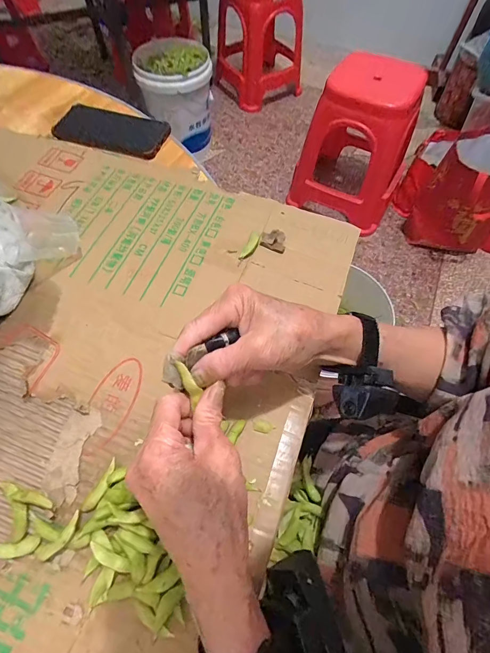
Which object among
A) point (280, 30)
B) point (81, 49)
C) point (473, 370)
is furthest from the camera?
point (81, 49)

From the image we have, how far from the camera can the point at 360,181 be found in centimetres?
153.6

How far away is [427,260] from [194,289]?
1201 millimetres

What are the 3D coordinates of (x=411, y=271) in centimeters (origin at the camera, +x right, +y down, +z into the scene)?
(61.4, -20.1, 129.3)

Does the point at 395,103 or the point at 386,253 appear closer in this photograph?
the point at 395,103

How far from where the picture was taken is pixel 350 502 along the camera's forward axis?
38.2 centimetres

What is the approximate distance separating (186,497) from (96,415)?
15.7cm

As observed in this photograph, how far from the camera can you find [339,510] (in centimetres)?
38.4

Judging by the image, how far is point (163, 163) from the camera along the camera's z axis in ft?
1.627

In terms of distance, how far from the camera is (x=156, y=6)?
4.900 ft

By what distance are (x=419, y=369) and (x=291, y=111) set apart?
1653mm

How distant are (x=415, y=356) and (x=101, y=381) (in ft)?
0.998

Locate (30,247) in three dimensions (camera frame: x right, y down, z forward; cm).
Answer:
(-24.4, -8.9, 39.8)

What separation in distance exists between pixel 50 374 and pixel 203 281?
0.601 feet

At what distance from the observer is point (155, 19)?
1.543 m

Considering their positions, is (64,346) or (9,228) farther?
(9,228)

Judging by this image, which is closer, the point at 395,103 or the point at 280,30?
the point at 395,103

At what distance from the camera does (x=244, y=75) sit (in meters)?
1.587

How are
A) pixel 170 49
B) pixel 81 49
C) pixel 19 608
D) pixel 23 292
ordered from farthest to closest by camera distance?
pixel 81 49 > pixel 170 49 > pixel 23 292 > pixel 19 608

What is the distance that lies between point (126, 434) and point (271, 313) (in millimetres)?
177

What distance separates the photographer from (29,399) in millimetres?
337

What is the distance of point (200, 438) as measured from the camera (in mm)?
247

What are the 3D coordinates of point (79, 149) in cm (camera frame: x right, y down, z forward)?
(-23.8, -25.5, 50.5)
